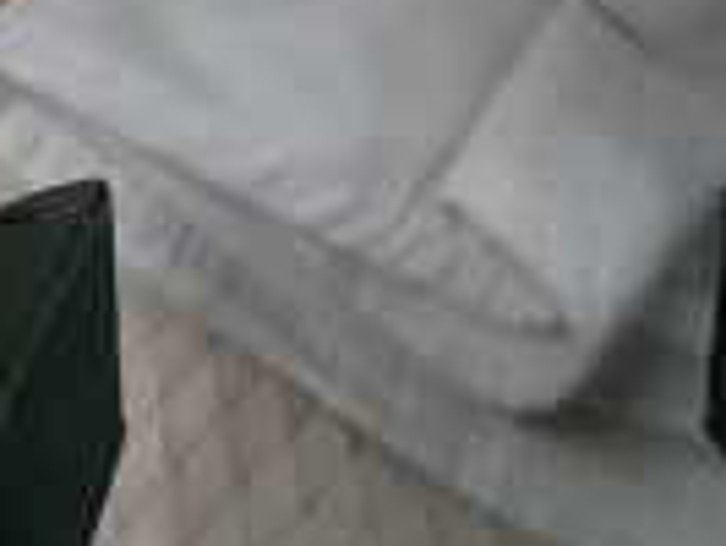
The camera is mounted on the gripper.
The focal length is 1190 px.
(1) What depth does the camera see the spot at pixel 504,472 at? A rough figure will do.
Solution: 10 cm
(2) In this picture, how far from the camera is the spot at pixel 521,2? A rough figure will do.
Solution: 11 cm
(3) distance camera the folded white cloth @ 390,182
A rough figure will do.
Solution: 10 cm
